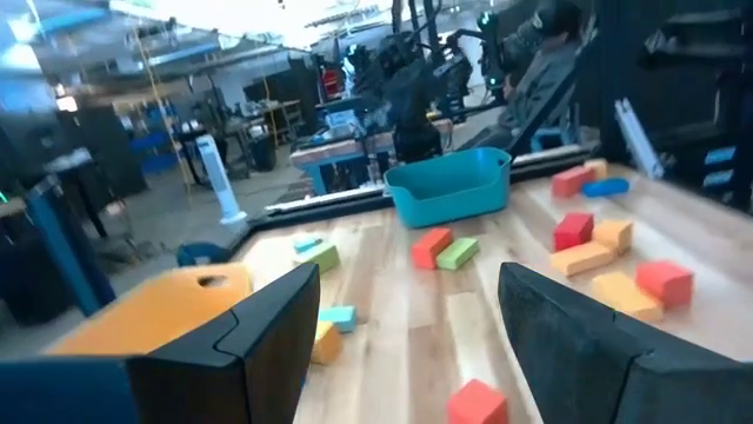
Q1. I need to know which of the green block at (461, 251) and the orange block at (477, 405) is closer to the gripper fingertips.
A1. The orange block

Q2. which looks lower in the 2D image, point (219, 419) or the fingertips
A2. Point (219, 419)

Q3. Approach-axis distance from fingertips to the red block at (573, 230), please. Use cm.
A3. About 32.0 cm

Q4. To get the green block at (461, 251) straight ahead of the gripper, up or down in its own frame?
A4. Down

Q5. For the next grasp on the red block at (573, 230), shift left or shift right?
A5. Right

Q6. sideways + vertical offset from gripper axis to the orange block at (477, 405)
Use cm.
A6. 5.5 cm right, 15.1 cm down

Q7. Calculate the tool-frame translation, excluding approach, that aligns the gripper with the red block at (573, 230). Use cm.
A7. 21.9 cm right, 11.4 cm down

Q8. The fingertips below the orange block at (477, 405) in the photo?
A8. No

